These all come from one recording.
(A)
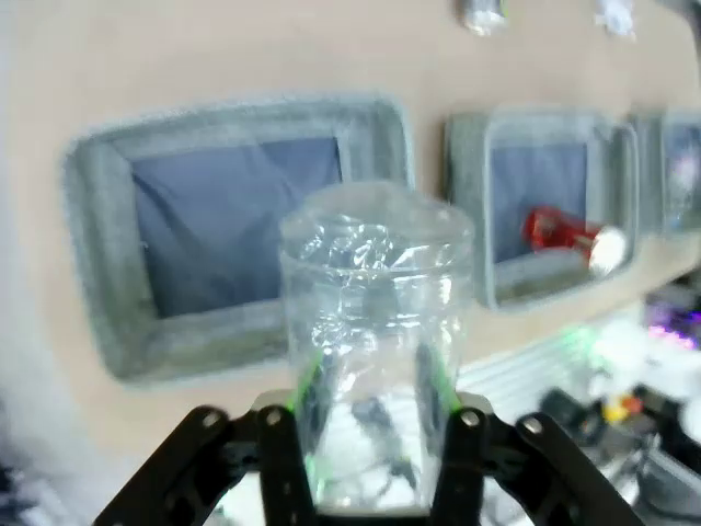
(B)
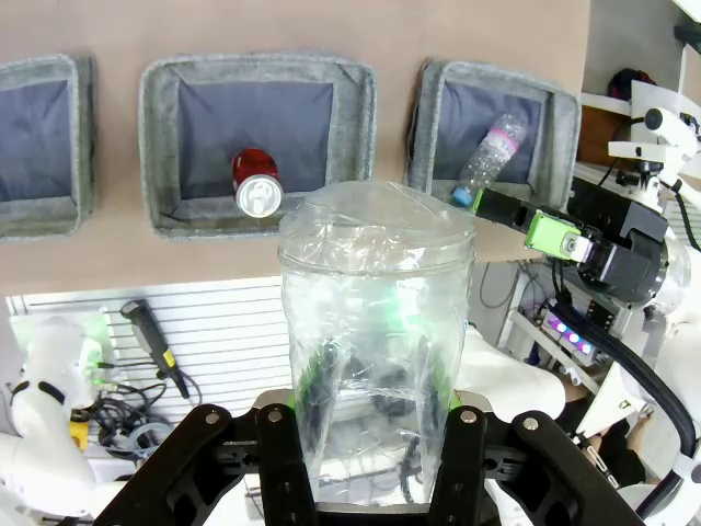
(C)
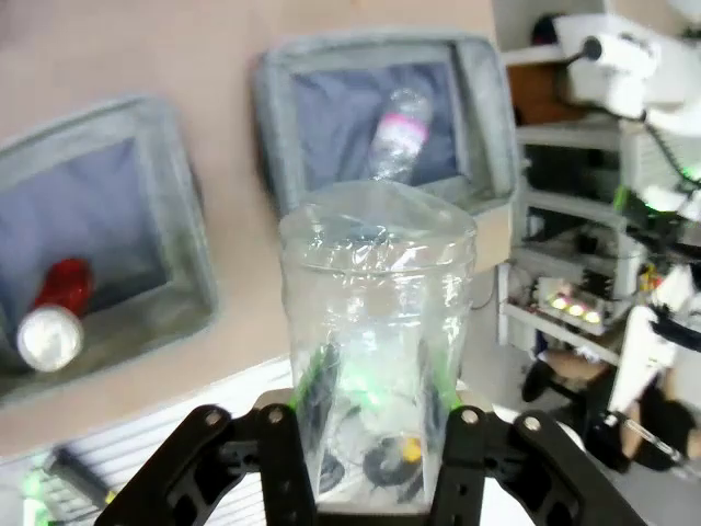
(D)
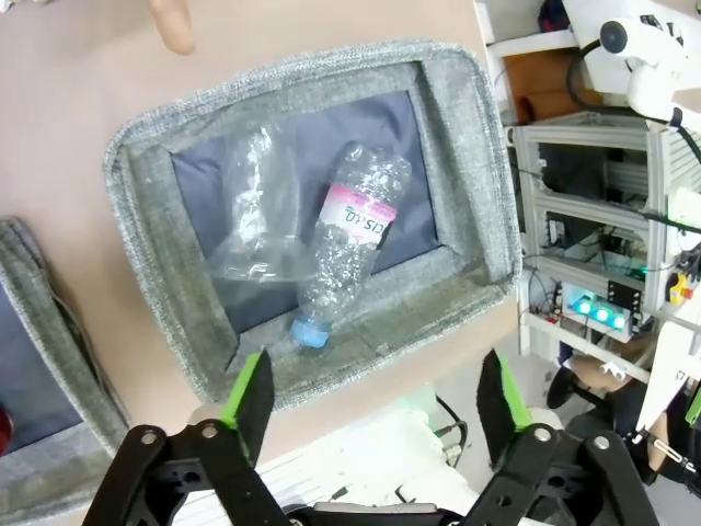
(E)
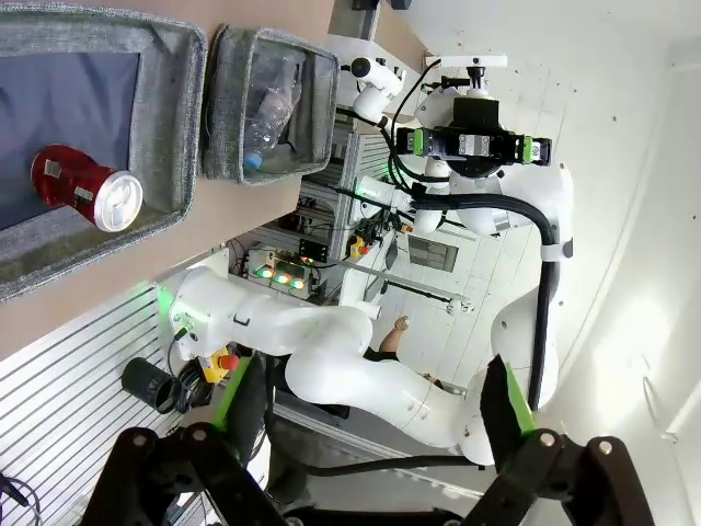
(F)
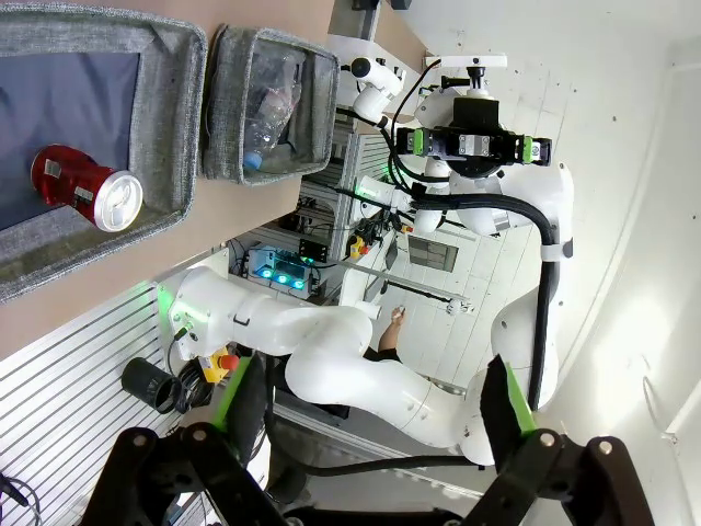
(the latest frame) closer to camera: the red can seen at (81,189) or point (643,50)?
The red can seen at (81,189).
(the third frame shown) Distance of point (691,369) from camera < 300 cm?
Yep.
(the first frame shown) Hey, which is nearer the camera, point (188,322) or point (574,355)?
Point (188,322).
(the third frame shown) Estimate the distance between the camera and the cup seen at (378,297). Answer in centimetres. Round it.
10 cm.
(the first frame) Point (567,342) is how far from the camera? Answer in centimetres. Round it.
77 cm.
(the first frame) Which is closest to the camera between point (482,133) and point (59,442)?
Point (482,133).
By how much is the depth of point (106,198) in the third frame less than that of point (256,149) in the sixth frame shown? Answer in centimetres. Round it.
26 cm.
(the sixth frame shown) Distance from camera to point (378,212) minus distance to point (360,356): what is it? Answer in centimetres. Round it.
134 cm.
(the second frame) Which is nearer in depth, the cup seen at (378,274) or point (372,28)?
The cup seen at (378,274).
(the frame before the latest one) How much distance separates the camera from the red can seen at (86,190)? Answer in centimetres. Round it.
25 cm.
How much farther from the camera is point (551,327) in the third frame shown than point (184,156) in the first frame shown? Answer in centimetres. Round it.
140 cm.
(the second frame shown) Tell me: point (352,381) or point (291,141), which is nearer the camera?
Point (352,381).
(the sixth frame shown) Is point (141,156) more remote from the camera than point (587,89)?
Nope.
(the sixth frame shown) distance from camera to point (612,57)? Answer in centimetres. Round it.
244 cm.
